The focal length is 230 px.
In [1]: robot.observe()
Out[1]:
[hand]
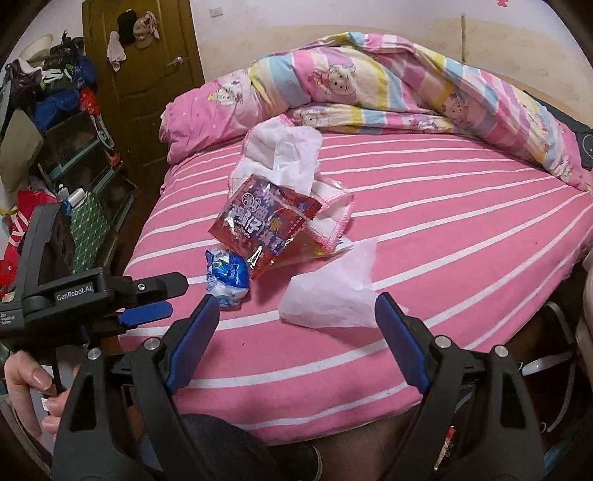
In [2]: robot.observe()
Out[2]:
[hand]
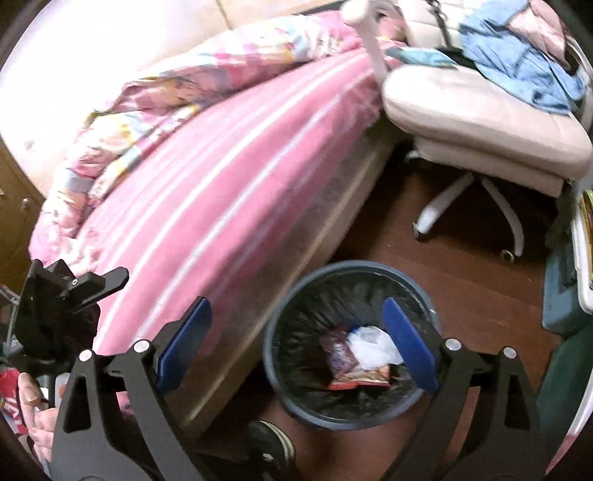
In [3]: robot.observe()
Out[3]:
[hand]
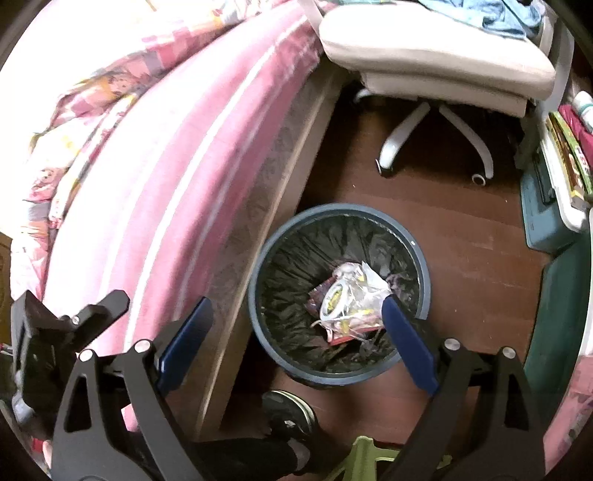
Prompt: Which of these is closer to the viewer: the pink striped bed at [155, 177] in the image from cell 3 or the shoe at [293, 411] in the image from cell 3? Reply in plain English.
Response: Of the pink striped bed at [155, 177] in the image from cell 3 and the shoe at [293, 411] in the image from cell 3, the camera is closer to the pink striped bed.

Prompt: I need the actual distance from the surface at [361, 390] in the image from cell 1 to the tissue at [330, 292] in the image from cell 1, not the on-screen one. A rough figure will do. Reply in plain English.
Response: The real-world distance between the surface at [361, 390] in the image from cell 1 and the tissue at [330, 292] in the image from cell 1 is approximately 12 cm.

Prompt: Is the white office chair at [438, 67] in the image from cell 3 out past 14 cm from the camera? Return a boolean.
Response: true

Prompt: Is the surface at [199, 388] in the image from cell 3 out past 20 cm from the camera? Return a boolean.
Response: true

